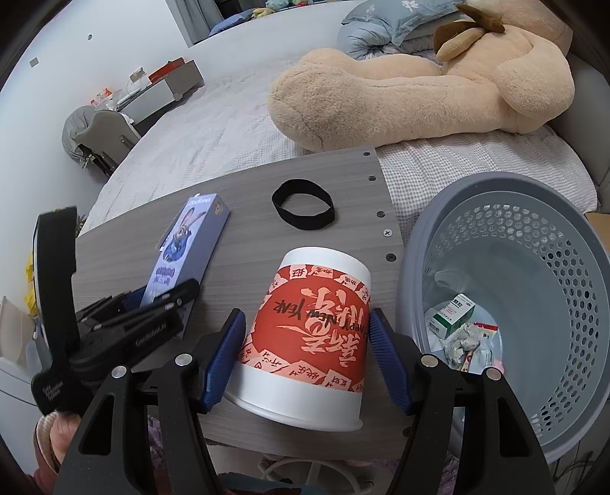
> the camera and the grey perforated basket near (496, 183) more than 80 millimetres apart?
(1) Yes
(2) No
1
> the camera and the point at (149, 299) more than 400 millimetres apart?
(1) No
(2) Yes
1
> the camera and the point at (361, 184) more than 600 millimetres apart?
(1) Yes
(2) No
2
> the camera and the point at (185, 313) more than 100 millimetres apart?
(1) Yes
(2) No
1
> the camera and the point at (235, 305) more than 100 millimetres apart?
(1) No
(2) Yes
2
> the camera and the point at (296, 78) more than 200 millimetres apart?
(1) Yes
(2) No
1
